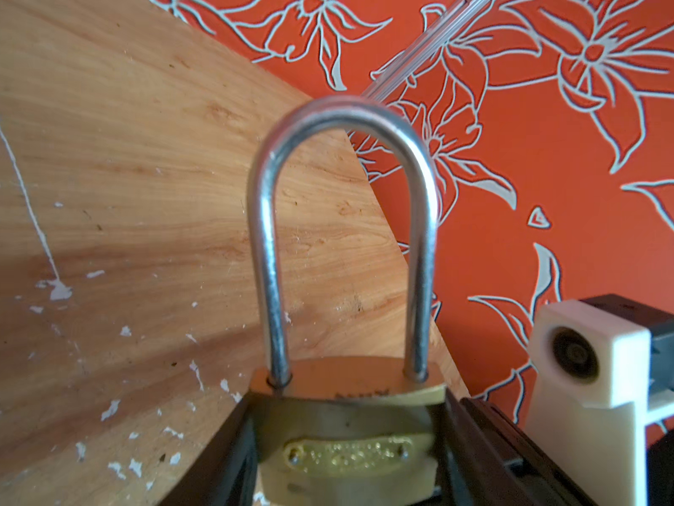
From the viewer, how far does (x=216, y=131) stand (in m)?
0.353

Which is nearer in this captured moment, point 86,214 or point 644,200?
point 86,214

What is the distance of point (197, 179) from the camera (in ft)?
0.990

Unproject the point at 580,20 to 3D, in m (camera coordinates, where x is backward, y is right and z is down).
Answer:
(-0.487, 0.442, -0.394)

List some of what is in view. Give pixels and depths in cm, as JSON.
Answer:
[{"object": "brass padlock", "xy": [343, 394], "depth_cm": 7.6}]

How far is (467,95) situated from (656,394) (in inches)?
25.27

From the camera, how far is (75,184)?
0.709ft

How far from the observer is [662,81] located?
1.420 ft

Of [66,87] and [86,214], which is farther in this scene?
[66,87]

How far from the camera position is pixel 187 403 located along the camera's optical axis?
21.0 cm

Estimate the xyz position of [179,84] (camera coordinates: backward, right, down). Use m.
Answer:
(-0.340, -0.189, -0.190)

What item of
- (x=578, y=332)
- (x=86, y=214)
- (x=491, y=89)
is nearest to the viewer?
(x=578, y=332)

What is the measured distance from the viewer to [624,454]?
0.367ft

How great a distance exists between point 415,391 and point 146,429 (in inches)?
7.59

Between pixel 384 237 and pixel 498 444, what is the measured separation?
1.527 ft

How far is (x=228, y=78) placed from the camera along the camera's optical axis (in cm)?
42.1

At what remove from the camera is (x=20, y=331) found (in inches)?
6.54

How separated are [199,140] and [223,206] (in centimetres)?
8.2
